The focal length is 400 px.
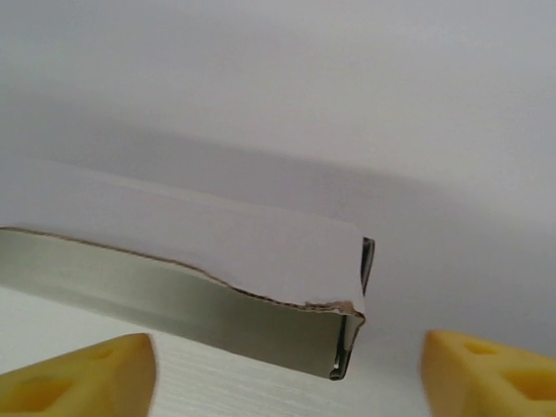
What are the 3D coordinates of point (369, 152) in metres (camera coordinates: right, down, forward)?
(0.055, -0.033, 0.234)

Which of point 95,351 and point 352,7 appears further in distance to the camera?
point 352,7

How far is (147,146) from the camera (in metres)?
0.251

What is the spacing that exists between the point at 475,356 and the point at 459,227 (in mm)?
152

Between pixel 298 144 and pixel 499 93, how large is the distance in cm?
13.0

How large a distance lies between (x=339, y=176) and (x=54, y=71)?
8.55 inches

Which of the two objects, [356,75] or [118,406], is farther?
[356,75]

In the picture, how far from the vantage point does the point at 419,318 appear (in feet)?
0.653

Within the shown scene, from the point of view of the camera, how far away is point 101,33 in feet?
0.950

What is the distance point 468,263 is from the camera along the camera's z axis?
0.206m

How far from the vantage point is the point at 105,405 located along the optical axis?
0.071 metres

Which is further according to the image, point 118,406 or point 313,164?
point 313,164

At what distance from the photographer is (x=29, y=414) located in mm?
63

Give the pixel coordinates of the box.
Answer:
[159, 239]

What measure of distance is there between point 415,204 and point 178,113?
0.159 meters

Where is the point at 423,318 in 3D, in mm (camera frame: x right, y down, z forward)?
(74, 56, 199)

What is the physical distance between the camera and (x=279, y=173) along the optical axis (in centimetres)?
23.5

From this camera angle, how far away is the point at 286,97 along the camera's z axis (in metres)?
0.254
